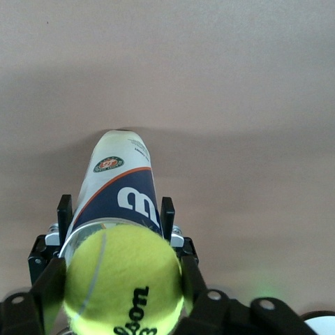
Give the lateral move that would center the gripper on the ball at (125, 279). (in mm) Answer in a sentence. The horizontal offset in the image from the tool tip to the ball at (125, 279) is 3 millimeters right.
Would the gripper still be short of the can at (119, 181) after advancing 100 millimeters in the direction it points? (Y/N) N
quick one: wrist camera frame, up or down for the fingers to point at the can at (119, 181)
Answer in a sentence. In image space, the end effector points at the can at (119, 181) after moving up.
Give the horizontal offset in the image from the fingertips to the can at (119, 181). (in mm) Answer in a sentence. The side offset from the fingertips to the can at (119, 181) works out to 6 millimeters left.
